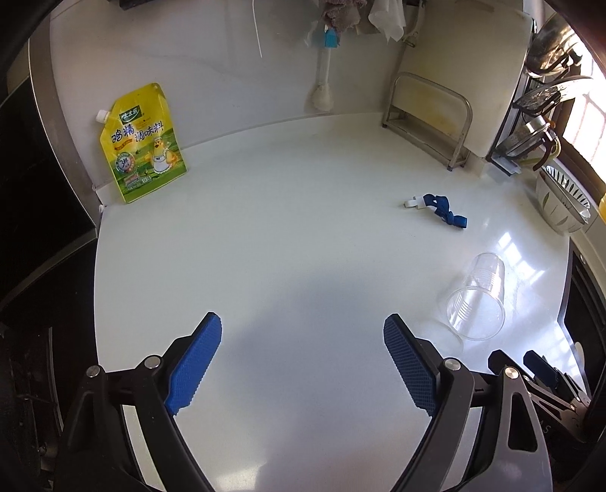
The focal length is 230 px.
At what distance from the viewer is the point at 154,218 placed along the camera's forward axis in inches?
11.27

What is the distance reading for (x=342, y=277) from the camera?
241mm

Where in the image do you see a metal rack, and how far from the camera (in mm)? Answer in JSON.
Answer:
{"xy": [430, 117], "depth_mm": 390}

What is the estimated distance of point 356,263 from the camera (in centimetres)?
25.2

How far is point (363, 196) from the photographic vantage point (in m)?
0.325

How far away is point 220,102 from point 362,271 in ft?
1.146

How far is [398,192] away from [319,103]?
24.2cm

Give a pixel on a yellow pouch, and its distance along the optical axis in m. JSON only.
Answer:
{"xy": [142, 146], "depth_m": 0.274}

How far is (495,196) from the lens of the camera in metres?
0.372

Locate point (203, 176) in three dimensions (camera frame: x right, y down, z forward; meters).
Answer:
(-0.166, -0.128, 0.347)

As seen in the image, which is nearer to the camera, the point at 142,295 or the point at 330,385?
the point at 330,385

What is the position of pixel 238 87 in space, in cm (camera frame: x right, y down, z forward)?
(-11.0, -28.1, 30.9)

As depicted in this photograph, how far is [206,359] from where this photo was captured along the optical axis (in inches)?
3.53

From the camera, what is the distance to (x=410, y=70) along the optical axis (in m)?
0.368

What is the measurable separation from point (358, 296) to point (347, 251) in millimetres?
59

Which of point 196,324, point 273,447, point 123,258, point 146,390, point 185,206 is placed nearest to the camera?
point 146,390

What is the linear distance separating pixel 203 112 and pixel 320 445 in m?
0.465

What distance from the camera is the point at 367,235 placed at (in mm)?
278

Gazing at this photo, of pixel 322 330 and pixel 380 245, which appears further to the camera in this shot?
pixel 380 245
